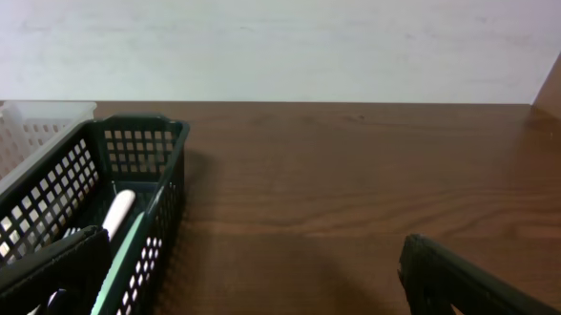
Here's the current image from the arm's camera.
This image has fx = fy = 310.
(1) Whether the black basket @ (118, 154) is to the gripper's right.
(A) No
(B) Yes
Solution: (A) No
(2) Tell me the along-axis distance from the gripper's tips to the black basket @ (118, 154).
(A) 5.8 cm
(B) 12.3 cm
(C) 26.2 cm
Solution: (C) 26.2 cm
